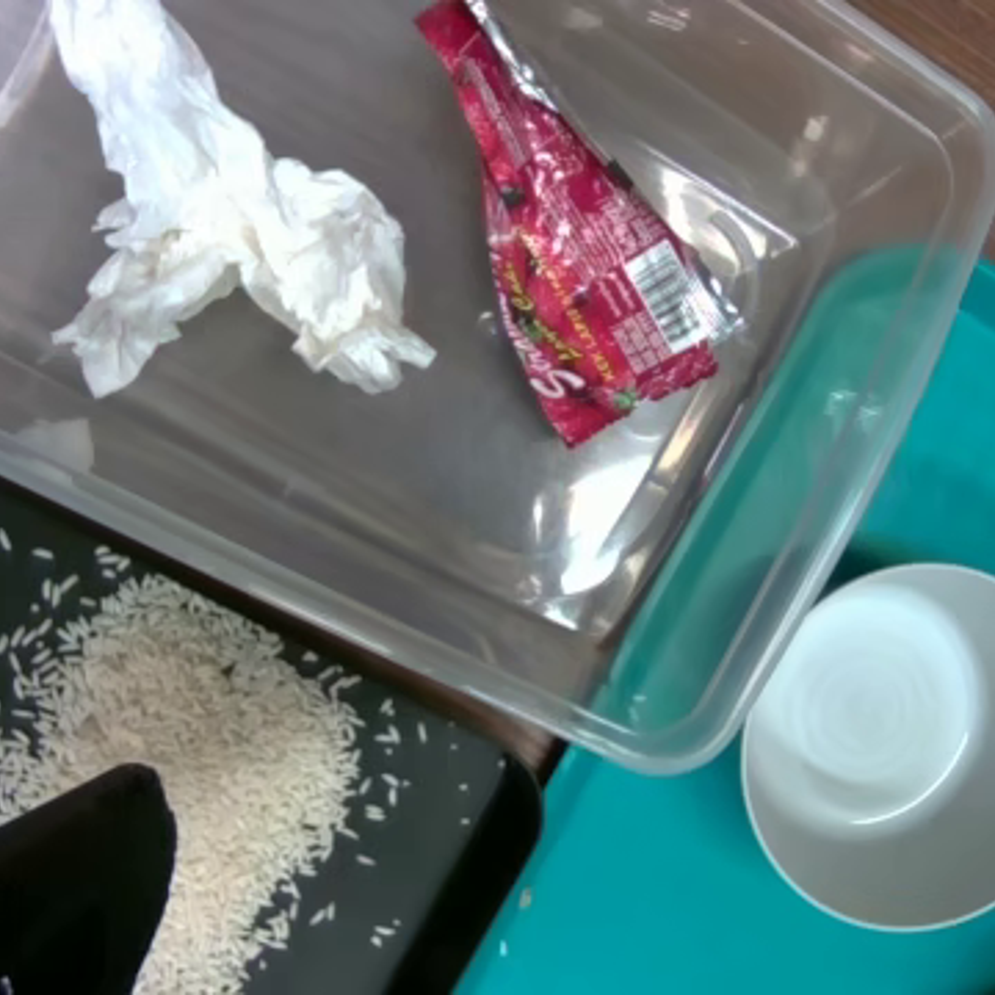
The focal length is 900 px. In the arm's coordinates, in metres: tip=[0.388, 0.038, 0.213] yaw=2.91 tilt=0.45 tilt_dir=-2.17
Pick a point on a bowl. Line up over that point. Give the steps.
Bowl: pixel (918, 728)
Where the gripper would land: (492, 572)
Offset right in the image ~ 0.157 m
Offset up in the image ~ -0.060 m
Image right, in the arm's axes = (cos(yaw), sin(yaw)) = (cos(2.91), sin(2.91)) = (-0.973, 0.230)
Image up, in the arm's axes = (-sin(yaw), cos(yaw)) = (-0.230, -0.973)
Move = offset right * image right + offset up * image up = 0.157 * (-0.973, 0.230) + (-0.060) * (-0.230, -0.973) = (-0.139, 0.094) m
Goal = tip + move = (0.388, 0.038) + (-0.139, 0.094) = (0.249, 0.132) m
Distance to move = sqrt((-0.139)**2 + 0.094**2) = 0.168 m
Lined up before moving (within 0.02 m)? 0.168 >= 0.02, so no
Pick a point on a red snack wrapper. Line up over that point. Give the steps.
Red snack wrapper: pixel (612, 308)
Where the gripper would land: (492, 572)
Offset right in the image ~ 0.036 m
Offset up in the image ~ 0.087 m
Image right, in the arm's axes = (cos(yaw), sin(yaw)) = (cos(2.91), sin(2.91)) = (-0.973, 0.230)
Image up, in the arm's axes = (-sin(yaw), cos(yaw)) = (-0.230, -0.973)
Move = offset right * image right + offset up * image up = 0.036 * (-0.973, 0.230) + 0.087 * (-0.230, -0.973) = (-0.055, -0.076) m
Goal = tip + move = (0.388, 0.038) + (-0.055, -0.076) = (0.333, -0.038) m
Distance to move = sqrt((-0.055)**2 + (-0.076)**2) = 0.094 m
Lined up before moving (within 0.02 m)? 0.094 >= 0.02, so no
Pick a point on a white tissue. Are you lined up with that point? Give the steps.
White tissue: pixel (230, 219)
Where the gripper would land: (492, 572)
Offset right in the image ~ -0.072 m
Offset up in the image ~ 0.102 m
Image right, in the arm's axes = (cos(yaw), sin(yaw)) = (cos(2.91), sin(2.91)) = (-0.973, 0.230)
Image up, in the arm's axes = (-sin(yaw), cos(yaw)) = (-0.230, -0.973)
Move = offset right * image right + offset up * image up = -0.072 * (-0.973, 0.230) + 0.102 * (-0.230, -0.973) = (0.047, -0.116) m
Goal = tip + move = (0.388, 0.038) + (0.047, -0.116) = (0.435, -0.078) m
Distance to move = sqrt(0.047**2 + (-0.116)**2) = 0.125 m
Lined up (within 0.02 m)? 0.125 >= 0.02, so no
